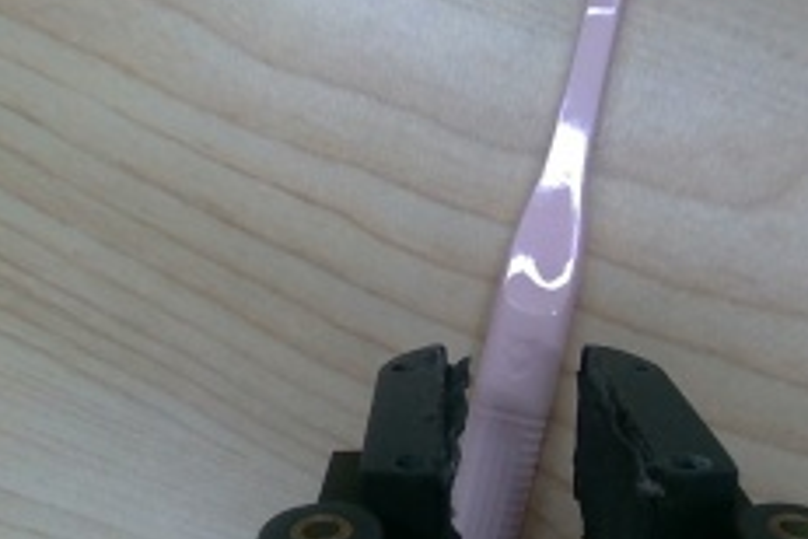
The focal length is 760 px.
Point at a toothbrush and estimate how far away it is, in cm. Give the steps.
Position in the image: (519, 358)
Endpoints: (482, 362), (557, 379)
Size in the image = √((557 - 482)² + (379 - 362)²) = 77 px
Real size ≈ 1.3 cm
Depth = focal length × real size / size in the image = 760 × 1.3 / 77 = 12.8 cm
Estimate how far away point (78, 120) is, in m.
0.139
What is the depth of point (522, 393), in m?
0.129
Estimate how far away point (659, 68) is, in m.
0.121
